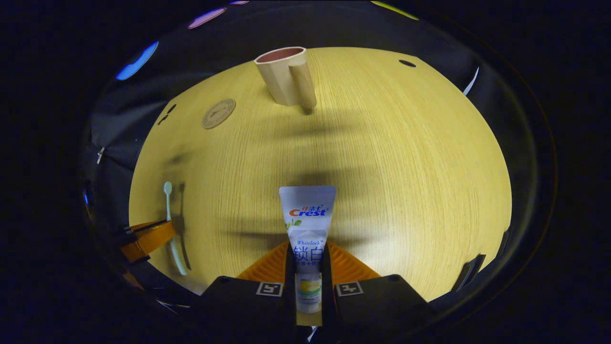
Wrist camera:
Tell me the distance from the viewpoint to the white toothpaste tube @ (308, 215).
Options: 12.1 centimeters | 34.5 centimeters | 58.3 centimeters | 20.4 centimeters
12.1 centimeters
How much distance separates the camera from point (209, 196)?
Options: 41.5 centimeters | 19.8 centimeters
19.8 centimeters
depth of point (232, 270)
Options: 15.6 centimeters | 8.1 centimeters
15.6 centimeters
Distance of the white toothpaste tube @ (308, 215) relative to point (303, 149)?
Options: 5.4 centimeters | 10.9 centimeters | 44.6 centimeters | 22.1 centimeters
10.9 centimeters
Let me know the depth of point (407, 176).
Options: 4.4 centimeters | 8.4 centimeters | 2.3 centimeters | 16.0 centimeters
16.0 centimeters
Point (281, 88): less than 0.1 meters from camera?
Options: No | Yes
No
